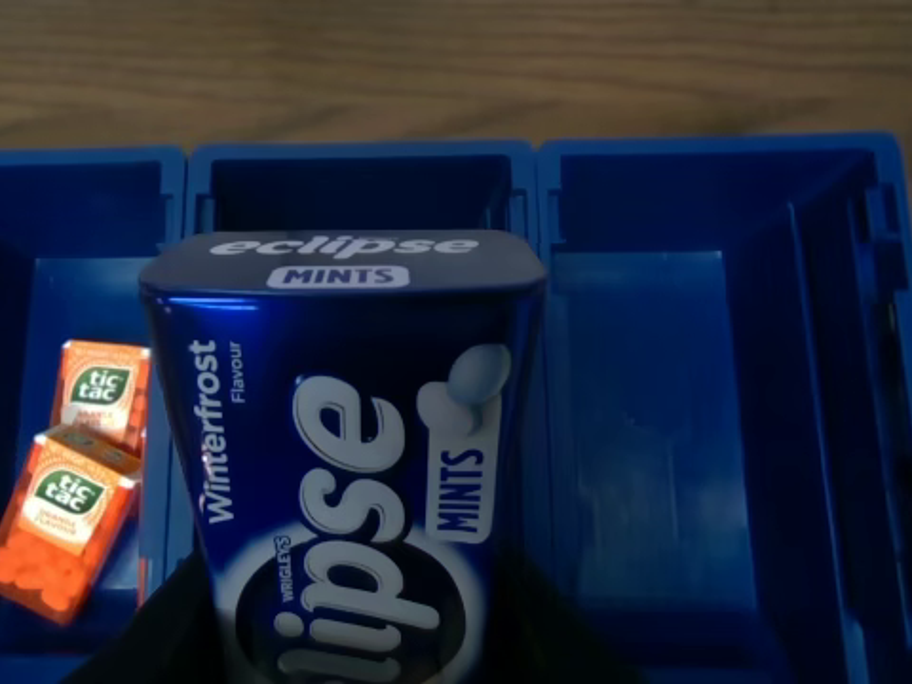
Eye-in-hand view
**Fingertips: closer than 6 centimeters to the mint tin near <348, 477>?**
Yes

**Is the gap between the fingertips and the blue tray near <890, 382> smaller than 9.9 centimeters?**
No

